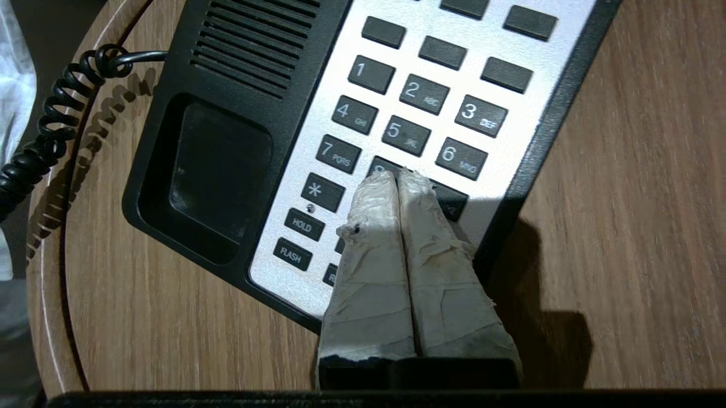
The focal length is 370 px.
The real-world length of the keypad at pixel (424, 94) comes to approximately 1.4 cm.
